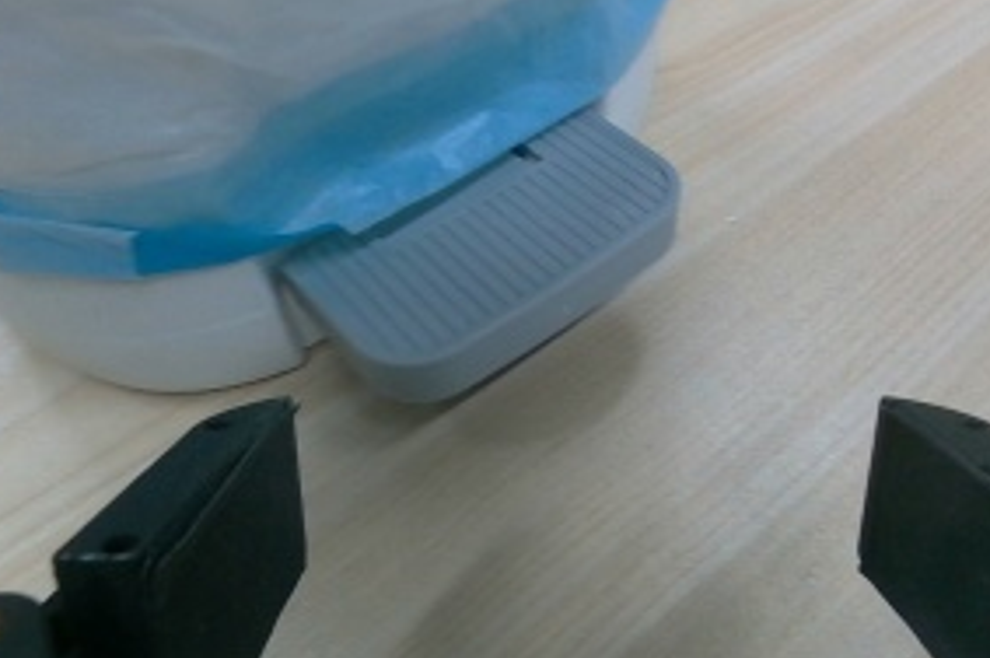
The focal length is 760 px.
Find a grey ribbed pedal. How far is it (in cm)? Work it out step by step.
Position in the image: (488, 271)
Endpoints: (339, 342), (676, 179)
Apparent size = sqrt((676 - 339)^2 + (342 - 179)^2) = 374 px
True size ≈ 6.8 cm
Depth = focal length * true size / apparent size = 760 * 6.8 / 374 = 13.8 cm
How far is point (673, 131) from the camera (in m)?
0.20
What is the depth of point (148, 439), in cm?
15.1
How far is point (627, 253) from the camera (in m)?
0.14
